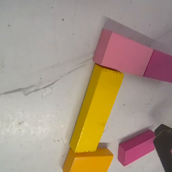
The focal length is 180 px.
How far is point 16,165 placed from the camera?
177mm

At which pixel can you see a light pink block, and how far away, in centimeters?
[123,56], 17.7 centimeters

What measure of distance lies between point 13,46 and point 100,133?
12.2 cm

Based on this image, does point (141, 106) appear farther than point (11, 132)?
Yes

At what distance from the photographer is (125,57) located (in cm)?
17.9

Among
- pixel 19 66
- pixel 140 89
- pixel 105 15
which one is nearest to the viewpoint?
pixel 19 66

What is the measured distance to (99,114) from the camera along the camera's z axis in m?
0.19

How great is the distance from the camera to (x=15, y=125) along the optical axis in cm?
16.1

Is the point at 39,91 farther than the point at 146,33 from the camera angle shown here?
No

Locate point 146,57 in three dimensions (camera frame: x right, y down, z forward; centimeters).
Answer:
(6.4, -2.7, 19.5)

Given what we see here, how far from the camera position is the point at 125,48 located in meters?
0.17

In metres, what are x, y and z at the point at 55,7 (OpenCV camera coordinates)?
(-0.024, -0.056, 0.146)

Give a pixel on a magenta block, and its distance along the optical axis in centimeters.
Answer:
[162, 67], 21.3 centimeters

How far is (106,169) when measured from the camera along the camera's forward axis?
0.23m

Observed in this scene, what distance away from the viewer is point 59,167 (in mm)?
208

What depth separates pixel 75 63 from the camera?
17.1 cm

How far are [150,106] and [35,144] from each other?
16.3 cm

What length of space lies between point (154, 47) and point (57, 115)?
13.3 cm
